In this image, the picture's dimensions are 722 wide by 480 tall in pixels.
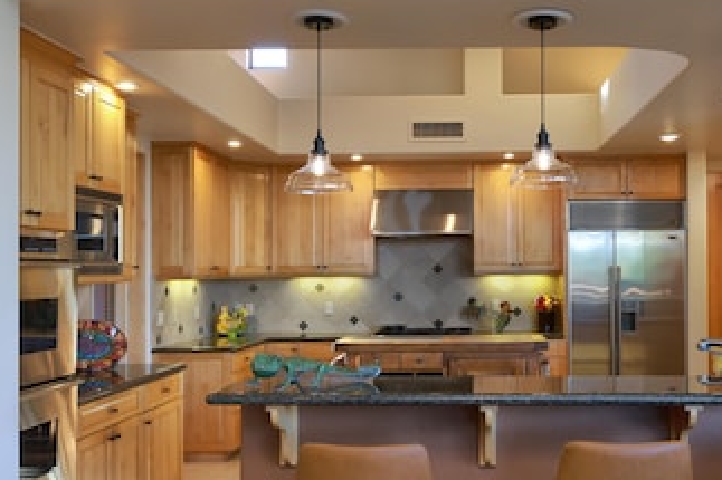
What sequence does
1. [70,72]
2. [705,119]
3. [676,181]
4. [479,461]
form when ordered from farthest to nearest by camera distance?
[676,181], [705,119], [70,72], [479,461]

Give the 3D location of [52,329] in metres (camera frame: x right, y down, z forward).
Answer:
(-1.31, 0.39, 3.61)

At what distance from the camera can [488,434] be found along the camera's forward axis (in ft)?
8.59

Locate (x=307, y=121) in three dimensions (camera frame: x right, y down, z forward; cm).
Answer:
(-40, -94, 646)

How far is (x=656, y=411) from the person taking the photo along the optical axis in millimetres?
2637

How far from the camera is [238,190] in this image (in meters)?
6.82

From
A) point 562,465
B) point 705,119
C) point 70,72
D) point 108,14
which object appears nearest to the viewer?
point 562,465

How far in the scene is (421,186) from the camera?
22.1 ft

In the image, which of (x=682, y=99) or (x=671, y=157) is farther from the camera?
(x=671, y=157)

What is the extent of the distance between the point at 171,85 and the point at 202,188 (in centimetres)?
175

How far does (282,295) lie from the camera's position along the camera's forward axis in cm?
731

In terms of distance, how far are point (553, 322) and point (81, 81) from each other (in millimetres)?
4245

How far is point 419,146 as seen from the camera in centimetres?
636

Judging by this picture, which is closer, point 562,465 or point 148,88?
point 562,465

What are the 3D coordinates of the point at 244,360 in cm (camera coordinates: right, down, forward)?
(-88, 95, 629)

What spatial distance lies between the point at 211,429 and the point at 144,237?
1.54 m

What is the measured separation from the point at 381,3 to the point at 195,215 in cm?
346

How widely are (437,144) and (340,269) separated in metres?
1.40

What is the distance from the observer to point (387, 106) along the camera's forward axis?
641cm

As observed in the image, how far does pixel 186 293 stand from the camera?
6.77 meters

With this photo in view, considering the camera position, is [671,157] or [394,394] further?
[671,157]

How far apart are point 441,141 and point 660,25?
333 cm

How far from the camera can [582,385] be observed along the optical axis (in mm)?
2657
